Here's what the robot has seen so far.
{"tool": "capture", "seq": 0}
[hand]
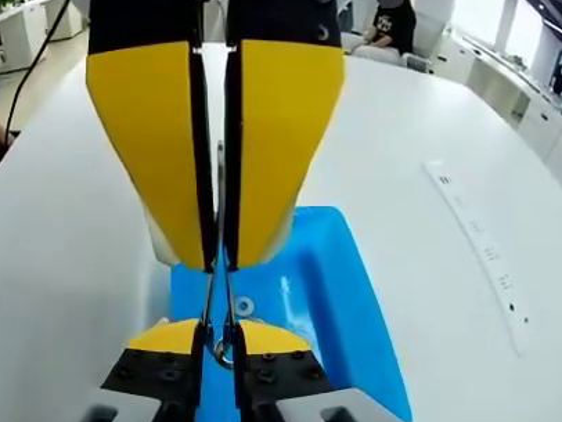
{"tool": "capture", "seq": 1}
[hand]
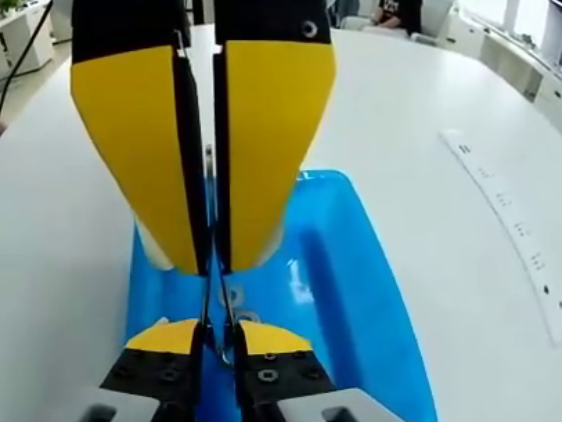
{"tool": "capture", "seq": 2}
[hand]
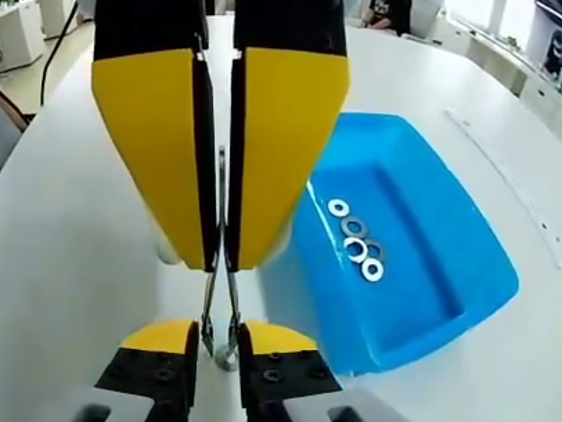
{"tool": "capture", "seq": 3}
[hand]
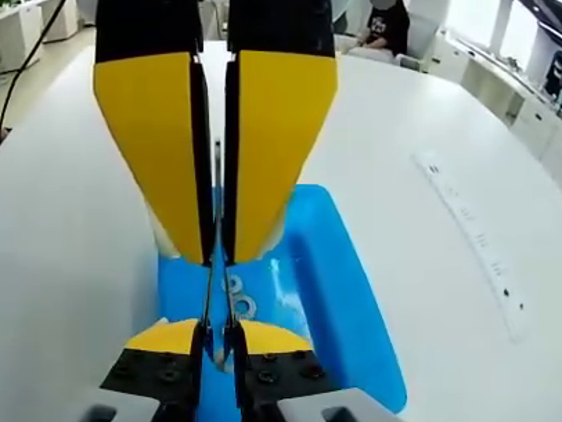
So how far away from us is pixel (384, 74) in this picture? Around 25.6 in
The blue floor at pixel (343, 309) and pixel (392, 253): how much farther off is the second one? Around 3.0 in
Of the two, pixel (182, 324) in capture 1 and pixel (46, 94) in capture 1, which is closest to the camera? Pixel (182, 324) in capture 1
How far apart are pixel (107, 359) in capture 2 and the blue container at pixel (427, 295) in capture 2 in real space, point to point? Around 7.7 in
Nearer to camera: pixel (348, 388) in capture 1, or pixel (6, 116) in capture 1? Pixel (348, 388) in capture 1
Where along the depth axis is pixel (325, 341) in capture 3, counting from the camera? Around 7.4 in
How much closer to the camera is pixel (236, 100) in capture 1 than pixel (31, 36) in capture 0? 68.3 in
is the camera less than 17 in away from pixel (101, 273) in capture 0 Yes
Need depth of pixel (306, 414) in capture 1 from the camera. Around 2.2 in
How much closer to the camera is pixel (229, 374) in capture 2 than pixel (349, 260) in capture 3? 2.1 in
